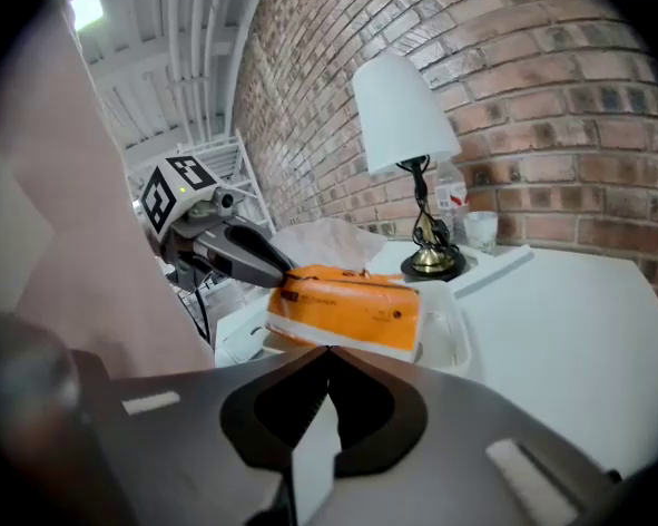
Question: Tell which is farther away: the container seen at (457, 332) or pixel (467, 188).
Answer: pixel (467, 188)

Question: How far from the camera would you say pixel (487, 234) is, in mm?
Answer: 240 millimetres

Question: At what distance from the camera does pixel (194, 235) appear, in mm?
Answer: 139 millimetres

